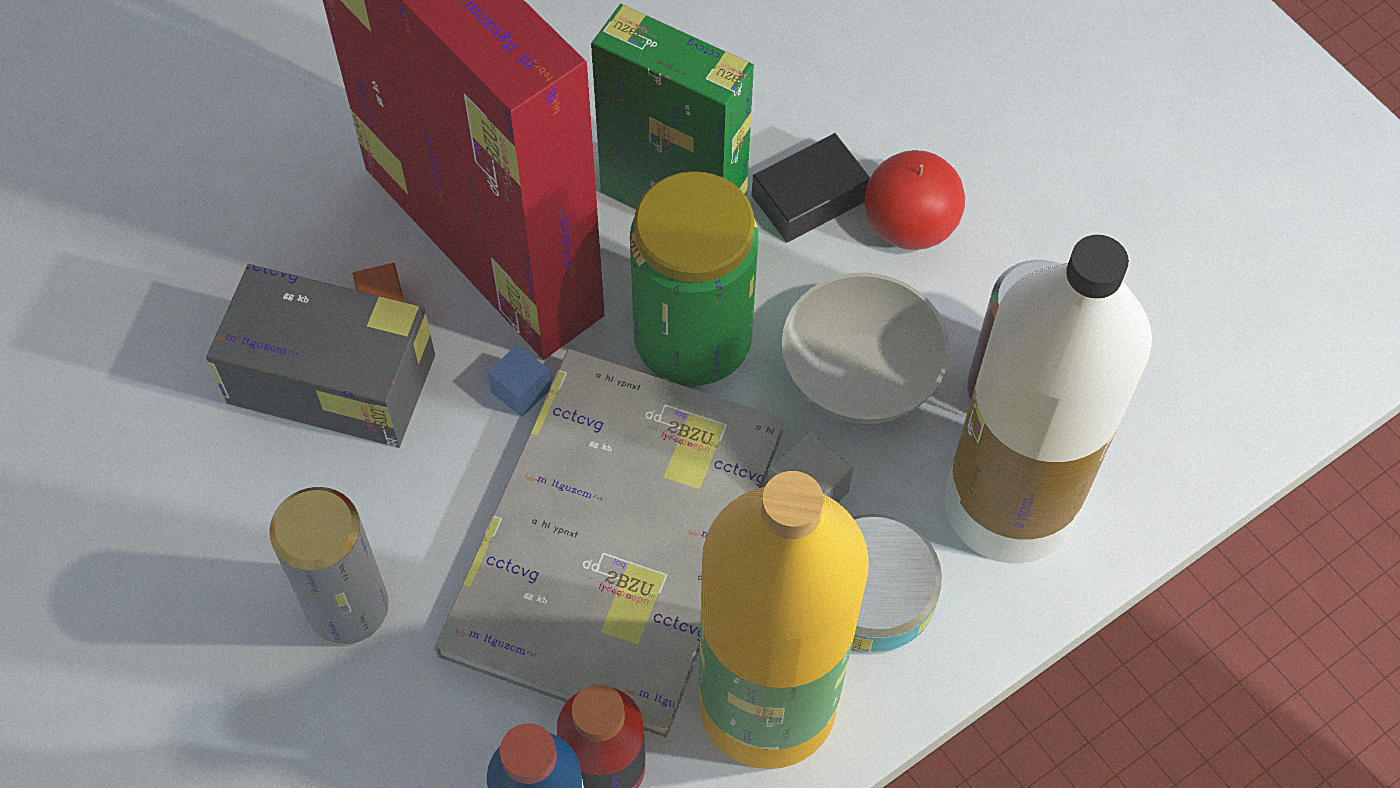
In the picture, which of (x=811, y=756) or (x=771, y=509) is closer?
(x=771, y=509)

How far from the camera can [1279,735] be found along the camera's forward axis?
2.002 m

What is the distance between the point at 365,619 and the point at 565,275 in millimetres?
257

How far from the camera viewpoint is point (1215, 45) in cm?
146.6

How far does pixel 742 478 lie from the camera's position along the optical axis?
1274mm

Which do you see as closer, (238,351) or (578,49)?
(238,351)

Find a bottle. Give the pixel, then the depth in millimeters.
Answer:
(605, 737), 1105 millimeters

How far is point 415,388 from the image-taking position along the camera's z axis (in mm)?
1305

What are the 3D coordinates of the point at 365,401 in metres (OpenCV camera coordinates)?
(-0.217, 0.005, 1.250)

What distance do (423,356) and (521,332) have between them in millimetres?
73

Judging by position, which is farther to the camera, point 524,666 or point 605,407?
point 605,407

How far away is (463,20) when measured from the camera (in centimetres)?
110.6

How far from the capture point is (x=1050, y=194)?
140.2cm

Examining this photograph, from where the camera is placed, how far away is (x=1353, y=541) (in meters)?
2.104

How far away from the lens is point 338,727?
1.213 m

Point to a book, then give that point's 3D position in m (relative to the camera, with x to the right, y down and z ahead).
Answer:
(607, 538), at (-0.060, 0.094, 1.253)

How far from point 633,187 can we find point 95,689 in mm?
496

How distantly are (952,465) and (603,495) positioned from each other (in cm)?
22.9

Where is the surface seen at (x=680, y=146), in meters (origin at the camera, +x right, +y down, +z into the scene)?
(-0.013, -0.166, 1.291)
